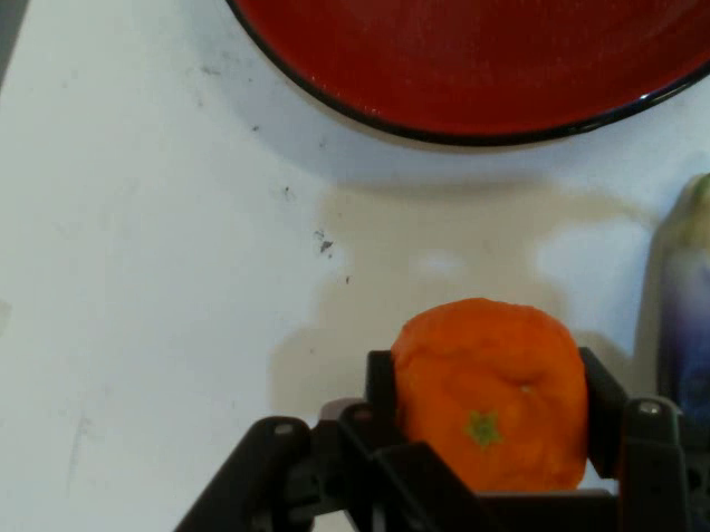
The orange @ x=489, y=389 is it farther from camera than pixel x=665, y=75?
No.
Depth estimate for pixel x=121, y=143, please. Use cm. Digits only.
32.1
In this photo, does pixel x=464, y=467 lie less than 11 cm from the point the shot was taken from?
No.
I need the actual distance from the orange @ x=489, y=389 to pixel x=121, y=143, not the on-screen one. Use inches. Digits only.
9.3
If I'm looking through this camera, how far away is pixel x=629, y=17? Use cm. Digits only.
25.4
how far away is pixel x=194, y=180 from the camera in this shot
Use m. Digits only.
0.312
